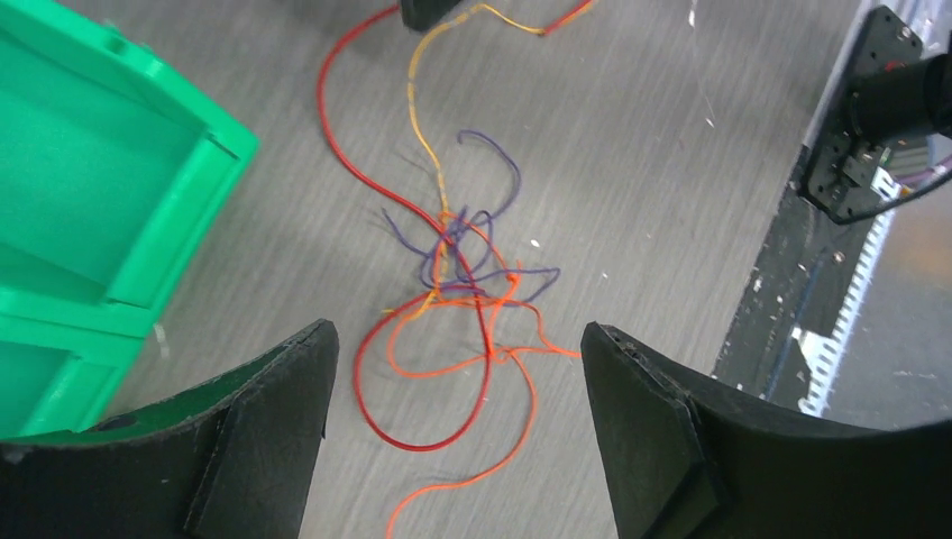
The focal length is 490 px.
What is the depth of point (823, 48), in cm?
43.5
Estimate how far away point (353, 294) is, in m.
0.309
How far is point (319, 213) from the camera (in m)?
0.302
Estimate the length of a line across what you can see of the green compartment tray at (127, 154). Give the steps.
Physical size: about 13.6 cm
Edge pixels: (128, 40), (128, 335)
Size in the image = 335 - 40 = 295 px
